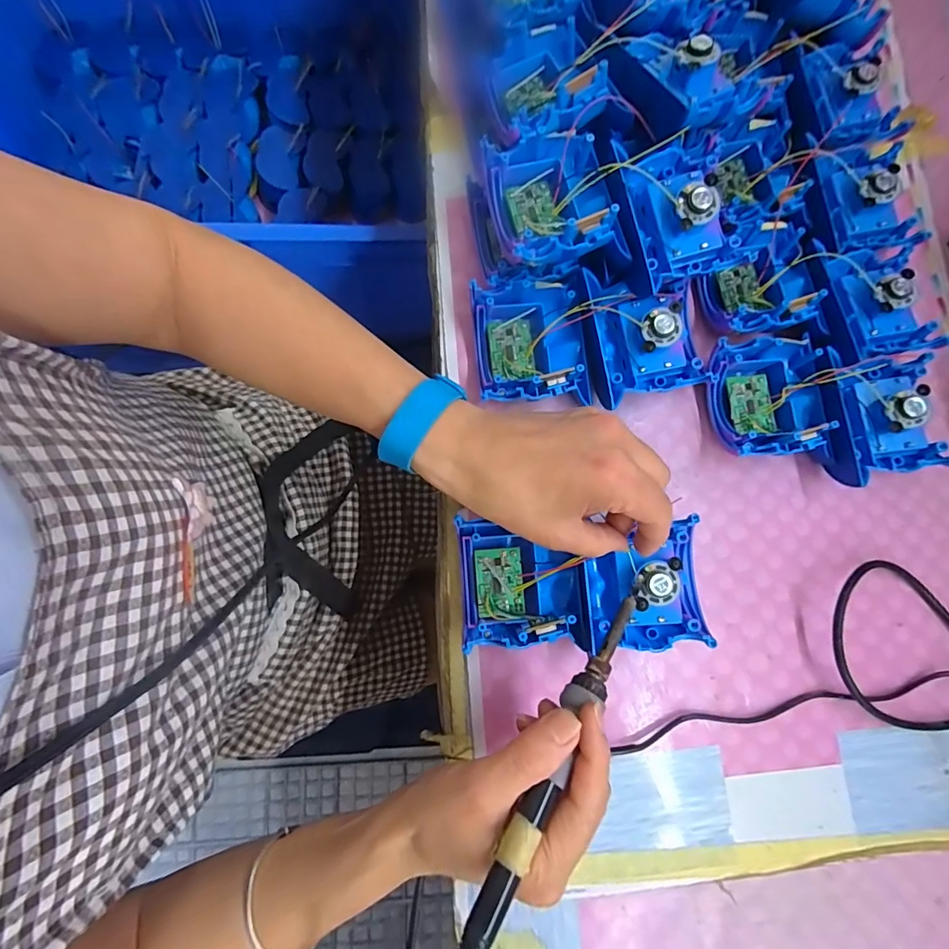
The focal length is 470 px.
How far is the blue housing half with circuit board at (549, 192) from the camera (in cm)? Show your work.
Endpoints: (486, 208), (618, 208)
Real size ≈ 8.5 cm
Size in the image = 618 − 486 = 132 px
Depth = focal length × real size ÷ size in the image = 470 × 8.5 ÷ 132 = 30.3 cm
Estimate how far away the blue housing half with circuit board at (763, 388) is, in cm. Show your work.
Endpoints: (711, 422), (836, 423)
Real size ≈ 9.0 cm
Size in the image = √((836 − 711)² + (423 − 422)²) = 125 px
Depth = focal length × real size ÷ size in the image = 470 × 9.0 ÷ 125 = 33.8 cm
